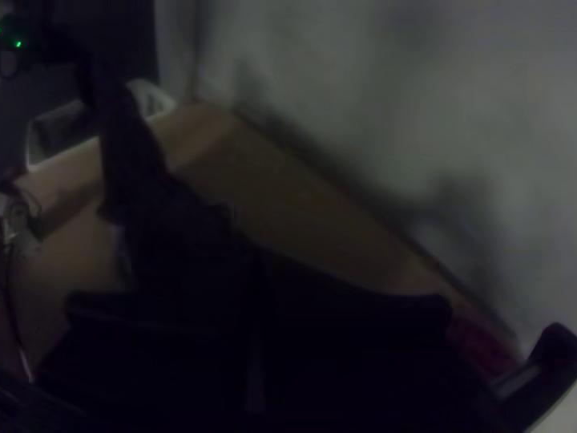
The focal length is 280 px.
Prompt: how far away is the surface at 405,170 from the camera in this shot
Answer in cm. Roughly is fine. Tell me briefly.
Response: The surface at 405,170 lies at roughly 62 centimeters from the camera.

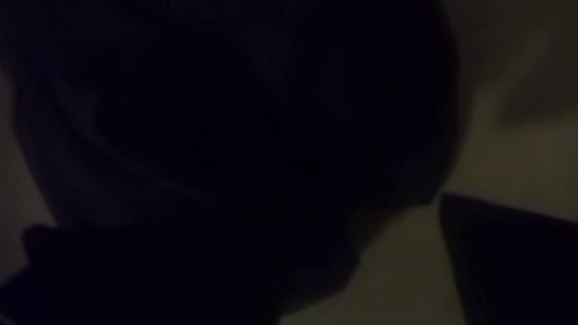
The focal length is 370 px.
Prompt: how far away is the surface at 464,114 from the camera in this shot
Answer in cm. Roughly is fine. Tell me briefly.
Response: The surface at 464,114 lies at roughly 14 centimeters from the camera.

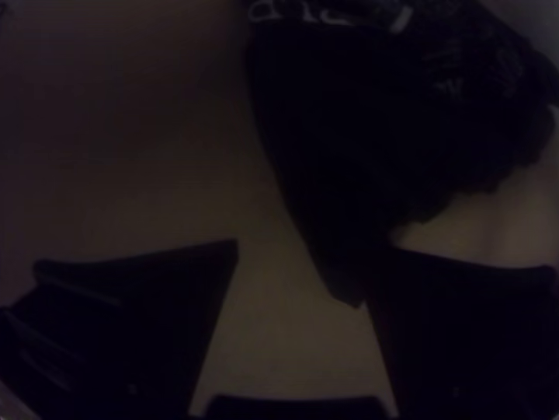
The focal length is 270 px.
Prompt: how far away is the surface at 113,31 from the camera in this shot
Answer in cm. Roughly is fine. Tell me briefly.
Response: The surface at 113,31 lies at roughly 15 centimeters from the camera.

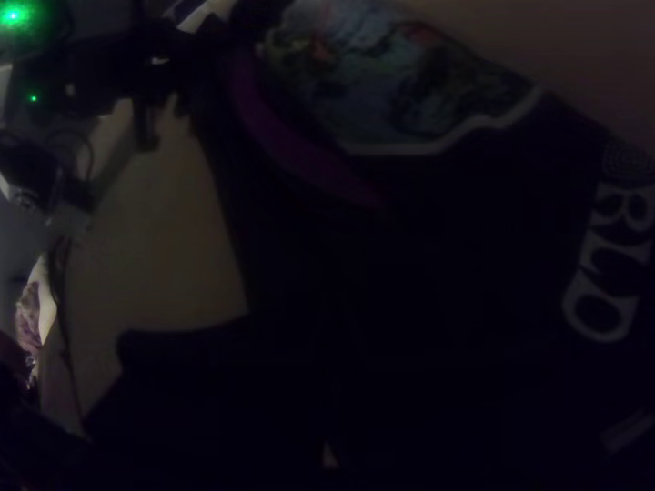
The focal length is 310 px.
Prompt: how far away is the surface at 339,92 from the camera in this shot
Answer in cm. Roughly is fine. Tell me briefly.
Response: The surface at 339,92 lies at roughly 17 centimeters from the camera.

